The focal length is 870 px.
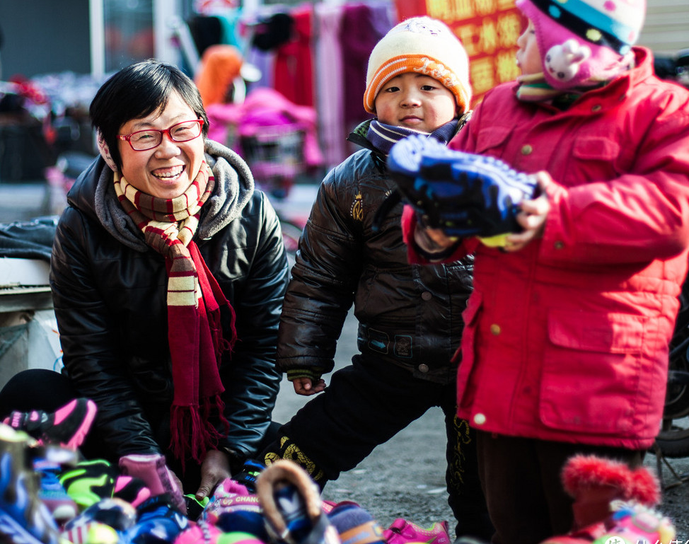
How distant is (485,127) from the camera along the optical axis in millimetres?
2008

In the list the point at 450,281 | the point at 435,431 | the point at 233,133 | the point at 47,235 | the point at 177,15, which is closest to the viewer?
the point at 450,281

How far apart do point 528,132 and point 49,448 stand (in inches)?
49.7

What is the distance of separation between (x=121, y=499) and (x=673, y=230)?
1.39 metres

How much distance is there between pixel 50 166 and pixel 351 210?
312 inches

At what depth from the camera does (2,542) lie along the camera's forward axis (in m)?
1.65

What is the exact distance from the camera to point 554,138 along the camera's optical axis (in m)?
1.87

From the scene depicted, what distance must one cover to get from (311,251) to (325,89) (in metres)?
6.16

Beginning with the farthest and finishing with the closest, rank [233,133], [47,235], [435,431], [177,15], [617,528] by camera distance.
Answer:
[177,15], [233,133], [435,431], [47,235], [617,528]

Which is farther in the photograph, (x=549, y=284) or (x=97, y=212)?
(x=97, y=212)

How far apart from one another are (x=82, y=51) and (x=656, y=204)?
1200 cm

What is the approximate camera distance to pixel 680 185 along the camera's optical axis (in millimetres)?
1693

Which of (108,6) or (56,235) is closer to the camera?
(56,235)

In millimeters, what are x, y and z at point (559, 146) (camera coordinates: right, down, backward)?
(461, -268, -1858)

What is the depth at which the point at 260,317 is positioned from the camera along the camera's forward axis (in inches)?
111

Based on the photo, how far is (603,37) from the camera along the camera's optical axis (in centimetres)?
177

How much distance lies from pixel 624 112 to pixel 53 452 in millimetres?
1429

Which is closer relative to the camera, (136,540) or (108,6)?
(136,540)

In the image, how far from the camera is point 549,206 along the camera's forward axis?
169cm

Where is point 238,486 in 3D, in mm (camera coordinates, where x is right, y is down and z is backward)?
(-289, 585, -2373)

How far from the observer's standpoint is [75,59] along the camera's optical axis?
12506mm

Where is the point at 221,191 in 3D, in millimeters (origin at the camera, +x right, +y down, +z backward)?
(-385, -253, -2720)

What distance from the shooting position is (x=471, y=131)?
81.5 inches
